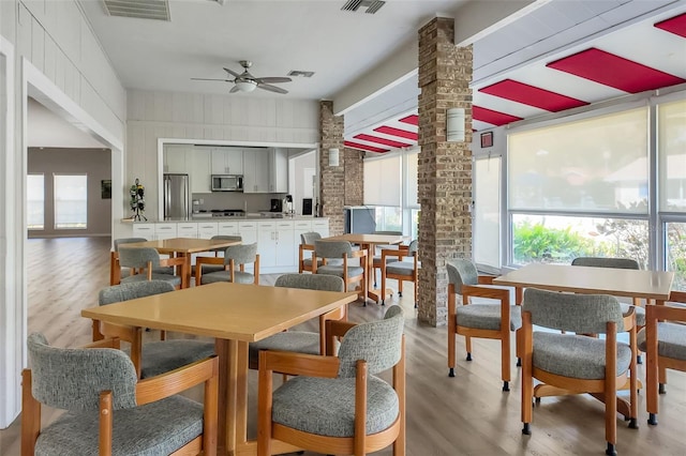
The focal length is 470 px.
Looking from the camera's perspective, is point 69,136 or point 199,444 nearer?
point 199,444

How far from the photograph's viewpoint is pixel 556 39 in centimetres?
486

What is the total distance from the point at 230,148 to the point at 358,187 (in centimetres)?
464

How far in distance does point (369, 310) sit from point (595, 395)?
3036 mm

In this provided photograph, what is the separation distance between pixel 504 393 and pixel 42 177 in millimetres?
18402

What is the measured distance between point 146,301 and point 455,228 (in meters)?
3.53

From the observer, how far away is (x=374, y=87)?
7324 millimetres

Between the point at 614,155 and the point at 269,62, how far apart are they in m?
5.07

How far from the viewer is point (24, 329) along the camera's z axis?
3154mm

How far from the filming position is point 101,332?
234cm

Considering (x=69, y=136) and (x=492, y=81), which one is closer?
(x=492, y=81)

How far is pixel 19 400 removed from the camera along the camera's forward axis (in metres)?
3.05

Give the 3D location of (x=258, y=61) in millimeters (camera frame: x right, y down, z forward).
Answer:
(-1244, -2465, 6918)

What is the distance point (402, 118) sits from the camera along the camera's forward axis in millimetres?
9789

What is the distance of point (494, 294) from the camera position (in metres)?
3.36

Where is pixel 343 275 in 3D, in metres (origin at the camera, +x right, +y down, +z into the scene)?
(0.01, 0.56, 5.53)

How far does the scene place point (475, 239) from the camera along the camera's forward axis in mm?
9547

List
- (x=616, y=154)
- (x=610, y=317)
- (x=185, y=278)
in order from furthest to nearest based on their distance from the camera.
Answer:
(x=616, y=154), (x=185, y=278), (x=610, y=317)

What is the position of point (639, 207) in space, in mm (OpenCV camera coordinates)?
(3826, -270, 6039)

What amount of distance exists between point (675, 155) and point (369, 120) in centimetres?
595

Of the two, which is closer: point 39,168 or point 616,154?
point 616,154

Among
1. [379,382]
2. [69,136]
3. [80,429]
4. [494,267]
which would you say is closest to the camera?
[80,429]

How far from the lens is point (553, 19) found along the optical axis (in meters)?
4.61
